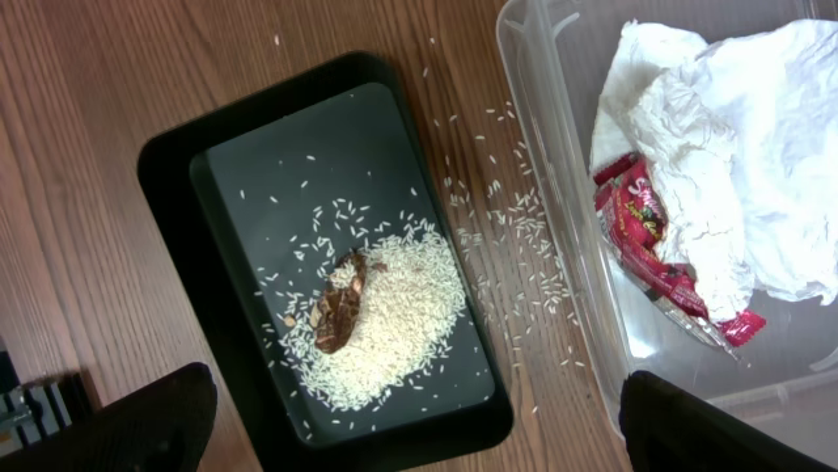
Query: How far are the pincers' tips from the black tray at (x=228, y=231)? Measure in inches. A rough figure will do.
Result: 11
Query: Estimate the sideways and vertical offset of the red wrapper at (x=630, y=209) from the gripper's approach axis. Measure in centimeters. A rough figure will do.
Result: 13 to the right / 3 down
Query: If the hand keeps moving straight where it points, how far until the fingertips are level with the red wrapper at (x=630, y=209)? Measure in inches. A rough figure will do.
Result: 7
